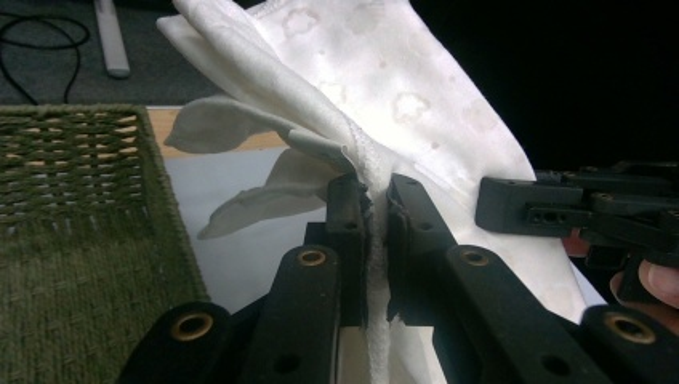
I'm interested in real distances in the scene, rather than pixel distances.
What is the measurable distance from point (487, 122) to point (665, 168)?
10.7 centimetres

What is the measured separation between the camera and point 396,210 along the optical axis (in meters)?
0.09

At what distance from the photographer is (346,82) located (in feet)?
0.49

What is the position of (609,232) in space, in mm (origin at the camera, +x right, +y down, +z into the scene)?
(107, 16, 137)

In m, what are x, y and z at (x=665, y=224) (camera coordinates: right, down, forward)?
(0.119, 0.012, 0.127)

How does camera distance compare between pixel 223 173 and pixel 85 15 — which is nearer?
pixel 223 173

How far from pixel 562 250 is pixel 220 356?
164 millimetres

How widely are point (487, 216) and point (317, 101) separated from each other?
9.1 cm

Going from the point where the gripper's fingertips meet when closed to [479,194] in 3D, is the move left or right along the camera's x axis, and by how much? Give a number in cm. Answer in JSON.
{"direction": "right", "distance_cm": 5.1}

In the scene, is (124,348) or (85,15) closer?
(124,348)

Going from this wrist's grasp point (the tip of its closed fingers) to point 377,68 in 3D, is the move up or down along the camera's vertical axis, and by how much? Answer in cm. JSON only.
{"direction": "up", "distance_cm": 6.2}

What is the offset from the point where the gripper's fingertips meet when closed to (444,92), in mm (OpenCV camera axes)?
(36, -51, 36)

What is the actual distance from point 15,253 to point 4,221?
0.03 meters

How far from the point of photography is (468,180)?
0.15 meters

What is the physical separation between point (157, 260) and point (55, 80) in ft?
3.99

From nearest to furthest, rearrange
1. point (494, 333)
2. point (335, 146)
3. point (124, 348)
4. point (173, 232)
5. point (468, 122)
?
point (494, 333)
point (335, 146)
point (468, 122)
point (173, 232)
point (124, 348)

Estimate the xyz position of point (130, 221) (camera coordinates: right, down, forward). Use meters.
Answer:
(-0.185, 0.026, 0.305)

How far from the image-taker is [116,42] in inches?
50.58

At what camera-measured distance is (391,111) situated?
0.14m

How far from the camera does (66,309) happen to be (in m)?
0.25

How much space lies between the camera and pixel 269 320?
0.187ft

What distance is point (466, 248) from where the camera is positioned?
0.07 meters

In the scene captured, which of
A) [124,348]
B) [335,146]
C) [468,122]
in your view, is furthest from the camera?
[124,348]

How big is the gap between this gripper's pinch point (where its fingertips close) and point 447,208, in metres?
0.04

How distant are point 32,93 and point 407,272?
1421 millimetres

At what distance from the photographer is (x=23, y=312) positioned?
0.24 meters

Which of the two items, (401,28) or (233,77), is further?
(401,28)
